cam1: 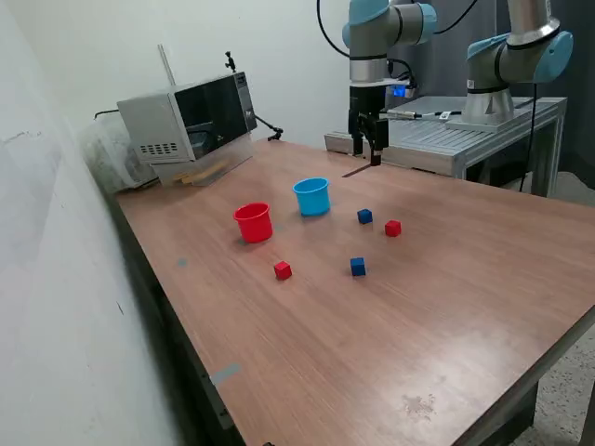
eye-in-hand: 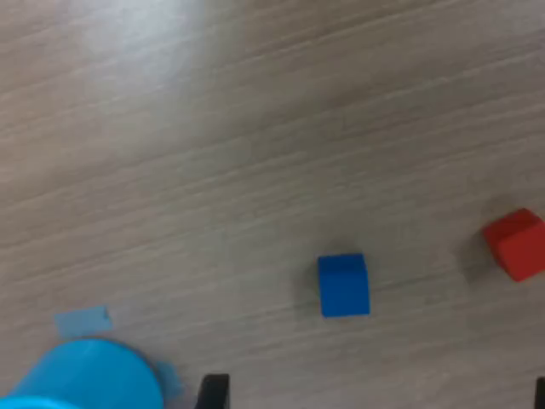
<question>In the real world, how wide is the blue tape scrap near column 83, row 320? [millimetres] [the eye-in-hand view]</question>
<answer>Approx. 17 mm</answer>
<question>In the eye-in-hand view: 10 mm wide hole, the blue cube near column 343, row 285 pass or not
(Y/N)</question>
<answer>N</answer>
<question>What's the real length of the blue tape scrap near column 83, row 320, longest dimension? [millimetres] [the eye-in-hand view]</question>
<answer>Approx. 33 mm</answer>
